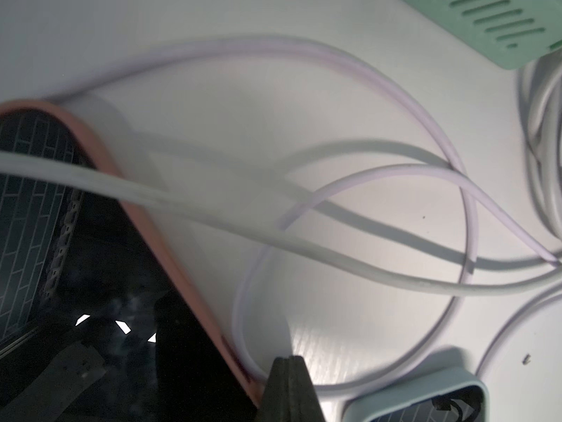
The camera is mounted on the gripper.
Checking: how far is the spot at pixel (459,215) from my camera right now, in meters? approximately 0.106 m
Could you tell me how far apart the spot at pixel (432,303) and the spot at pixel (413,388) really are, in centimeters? approximately 3.8 cm
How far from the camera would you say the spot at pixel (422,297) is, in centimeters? approximately 10.5 cm
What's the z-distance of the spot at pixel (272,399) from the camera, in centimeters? approximately 6.6 cm
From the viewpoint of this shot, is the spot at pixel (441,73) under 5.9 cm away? no
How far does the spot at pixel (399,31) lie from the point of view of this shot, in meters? approximately 0.094 m
